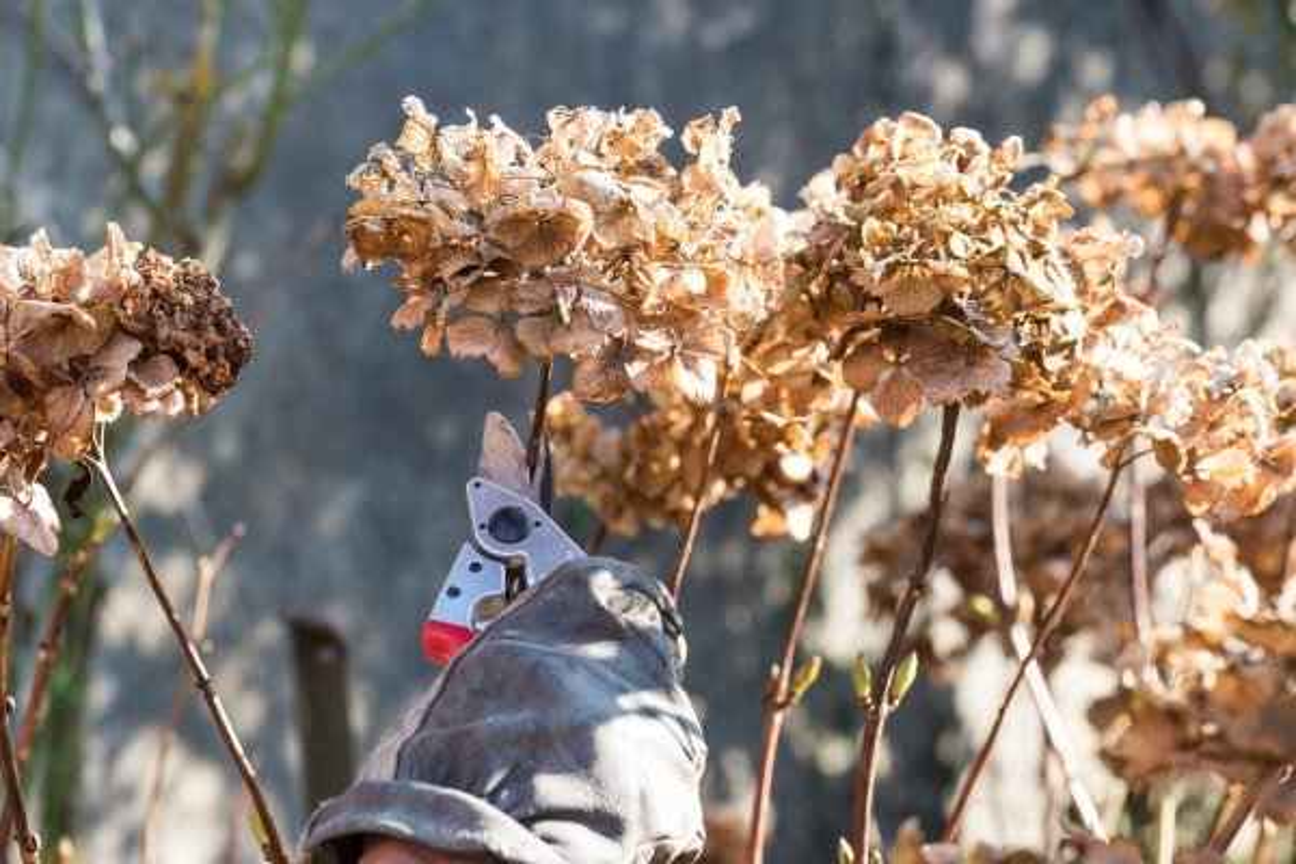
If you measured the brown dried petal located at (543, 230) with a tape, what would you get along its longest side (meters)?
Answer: 0.039 m
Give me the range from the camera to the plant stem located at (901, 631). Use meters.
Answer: 1.297 m
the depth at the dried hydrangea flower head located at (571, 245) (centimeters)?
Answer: 118.4 cm
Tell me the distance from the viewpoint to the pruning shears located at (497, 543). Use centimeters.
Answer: 121.3 cm
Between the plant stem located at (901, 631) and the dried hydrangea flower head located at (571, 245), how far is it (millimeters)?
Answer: 240 mm
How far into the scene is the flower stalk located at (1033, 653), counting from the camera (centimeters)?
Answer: 130.5 cm
